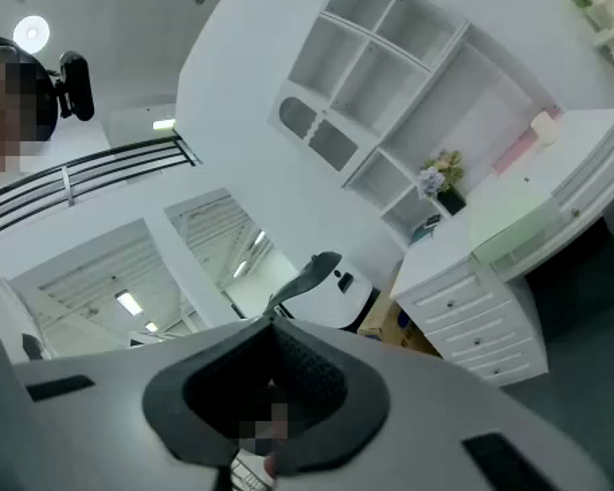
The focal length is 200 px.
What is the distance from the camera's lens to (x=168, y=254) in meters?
1.461

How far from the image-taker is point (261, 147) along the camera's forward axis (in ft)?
5.121

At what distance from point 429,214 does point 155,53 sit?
4.287 metres

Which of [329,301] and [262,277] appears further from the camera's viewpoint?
[262,277]

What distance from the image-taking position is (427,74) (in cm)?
61.2

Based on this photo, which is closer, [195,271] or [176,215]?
[195,271]

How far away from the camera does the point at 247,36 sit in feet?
3.483

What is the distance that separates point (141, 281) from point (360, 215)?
3173mm

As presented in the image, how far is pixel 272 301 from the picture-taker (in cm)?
133.5

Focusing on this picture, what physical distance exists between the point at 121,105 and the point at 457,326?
472.3 centimetres

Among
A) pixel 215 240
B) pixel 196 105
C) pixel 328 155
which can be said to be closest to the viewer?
pixel 328 155

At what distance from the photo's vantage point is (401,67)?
0.791m

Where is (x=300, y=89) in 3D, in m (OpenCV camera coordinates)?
(-0.014, -0.822, 0.904)

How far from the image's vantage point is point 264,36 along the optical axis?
1015 millimetres

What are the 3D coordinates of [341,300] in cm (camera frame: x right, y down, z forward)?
(19.9, 31.0, 115.1)

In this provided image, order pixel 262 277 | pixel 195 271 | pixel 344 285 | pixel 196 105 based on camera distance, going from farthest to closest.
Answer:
pixel 262 277
pixel 196 105
pixel 195 271
pixel 344 285

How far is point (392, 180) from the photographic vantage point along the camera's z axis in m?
1.128

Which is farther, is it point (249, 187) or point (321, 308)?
point (249, 187)

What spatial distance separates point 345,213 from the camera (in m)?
1.441

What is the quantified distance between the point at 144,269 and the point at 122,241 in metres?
1.156

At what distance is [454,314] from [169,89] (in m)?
4.719

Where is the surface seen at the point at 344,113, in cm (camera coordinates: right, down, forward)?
(21.8, -69.1, 95.9)

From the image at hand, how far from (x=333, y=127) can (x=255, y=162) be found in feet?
3.141
